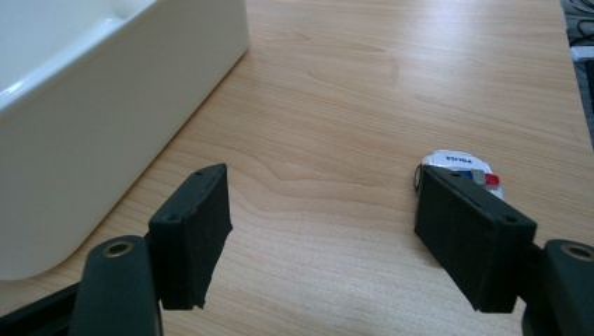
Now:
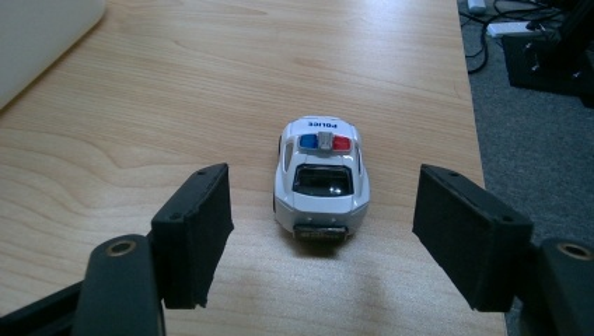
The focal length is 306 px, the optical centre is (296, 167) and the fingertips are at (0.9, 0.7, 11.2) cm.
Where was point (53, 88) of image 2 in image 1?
[217, 109]
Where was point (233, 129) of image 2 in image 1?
[369, 154]
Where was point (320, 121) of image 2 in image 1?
[455, 156]
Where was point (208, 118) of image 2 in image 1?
[346, 143]
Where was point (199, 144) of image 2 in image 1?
[342, 165]
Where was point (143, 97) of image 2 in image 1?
[289, 120]
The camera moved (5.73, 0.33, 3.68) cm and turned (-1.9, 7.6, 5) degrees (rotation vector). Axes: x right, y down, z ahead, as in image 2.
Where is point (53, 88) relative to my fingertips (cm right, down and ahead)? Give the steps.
Same point in image 1: (217, 109)
Lens distortion: small
With the camera's turn undone = (217, 109) rotated by (1.9, -7.6, -5) degrees = (166, 105)
Disparity in x = 166 - 53 = 113 px
Pixels from centre = 166 - 296 = -130 px
Depth = (focal length * move right - pixels from centre * move ahead) / disparity = (306 * 5.73 - (-130) * 3.68) / 113 = (1753.38 - (-478.4)) / 113 = 2231.78 / 113 = 19.8 cm
Right of the camera: about -15.9 cm
Down from the camera: about -5.1 cm
Offset = (right, down, depth) - fingertips = (-15.9, -5.1, 19.8) - (0.9, 0.7, 11.2) = (-16.8, -5.8, 8.6) cm
Is that point where the fingertips would close? no
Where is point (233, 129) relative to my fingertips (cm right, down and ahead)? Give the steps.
Same point in image 1: (369, 154)
Lens distortion: small
With the camera's turn undone = (369, 154) rotated by (1.9, -7.6, -5) degrees = (326, 140)
Disparity in x = 326 - 233 = 93 px
Pixels from centre = 326 - 296 = 30 px
Depth = (focal length * move right - pixels from centre * move ahead) / disparity = (306 * 5.73 - 30 * 3.68) / 93 = (1753.38 - 110.4) / 93 = 1642.98 / 93 = 17.7 cm
Right of the camera = (x - centre x) * depth / focal length = (233 - 296) * 17.7 / 306 = -3.6 cm
Down from the camera = (y - centre y) * depth / focal length = (129 - 167) * 17.7 / 306 = -2.2 cm
Offset = (right, down, depth) - fingertips = (-3.6, -2.2, 17.7) - (0.9, 0.7, 11.2) = (-4.5, -2.9, 6.5) cm
Is that point where the fingertips would close? no
